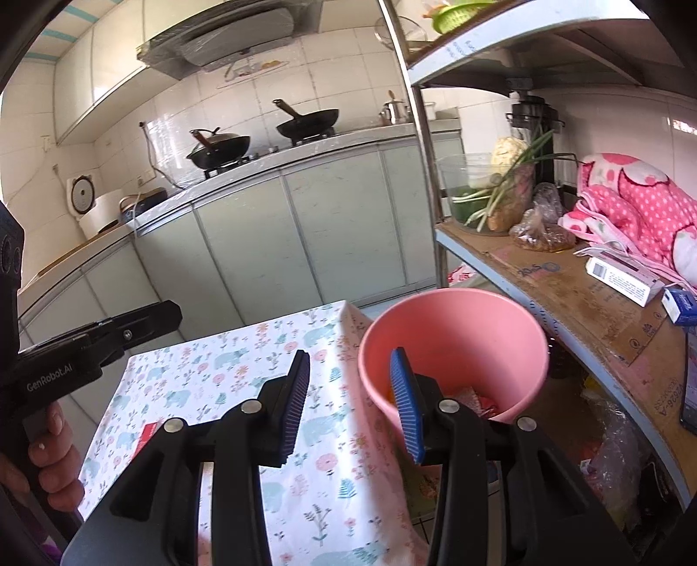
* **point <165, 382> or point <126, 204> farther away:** Point <126, 204>.
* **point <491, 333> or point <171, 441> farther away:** Point <491, 333>.
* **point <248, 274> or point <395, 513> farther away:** Point <248, 274>.
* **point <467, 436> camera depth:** 6.2 cm.
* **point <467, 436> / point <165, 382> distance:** 50.7 cm.
